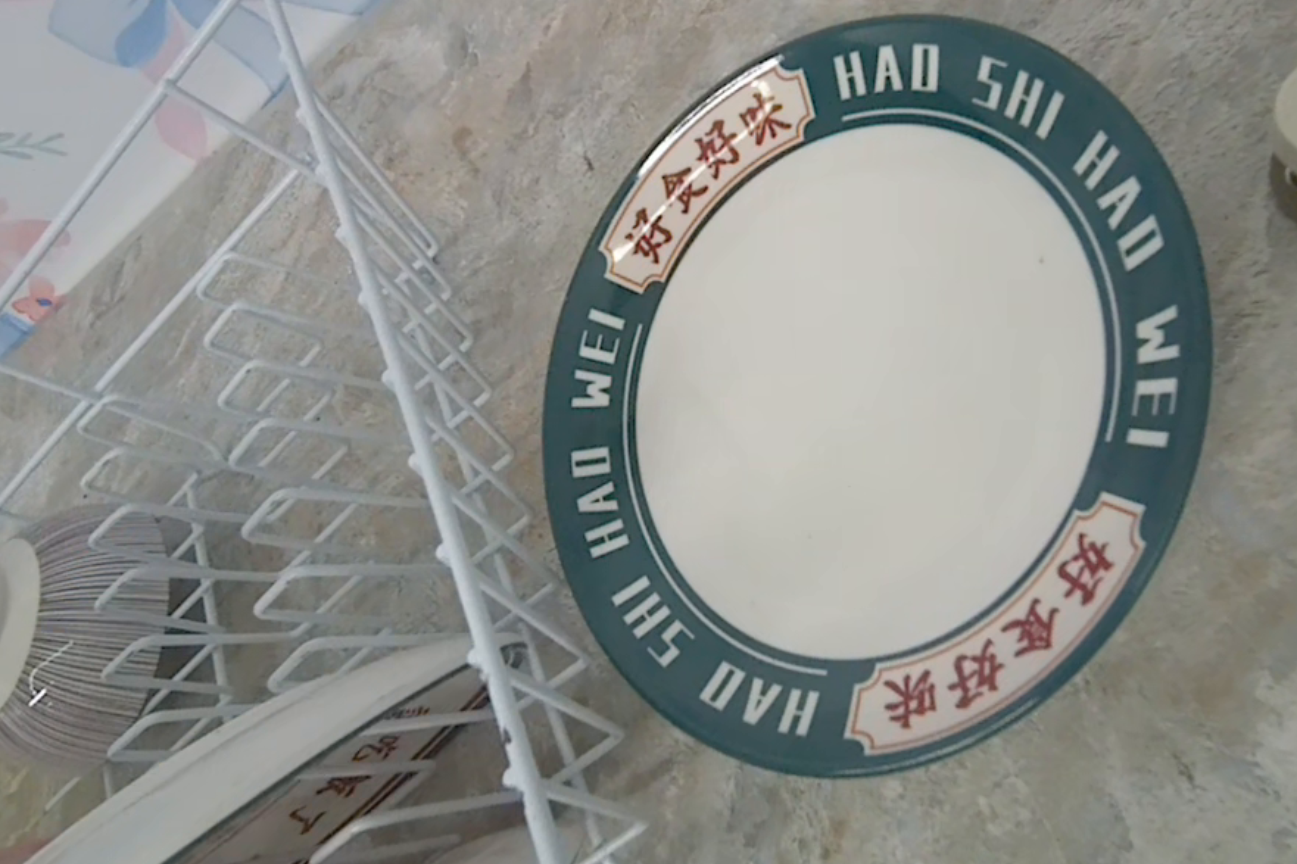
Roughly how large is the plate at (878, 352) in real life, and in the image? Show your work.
True size ~ 19.5 cm
Edge pixels: (704, 741), (1050, 48)
Size in pixels = sqrt((1050 - 704)**2 + (741 - 48)**2) = 775 px
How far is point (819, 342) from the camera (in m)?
0.301
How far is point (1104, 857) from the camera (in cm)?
24.1
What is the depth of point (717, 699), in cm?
27.0
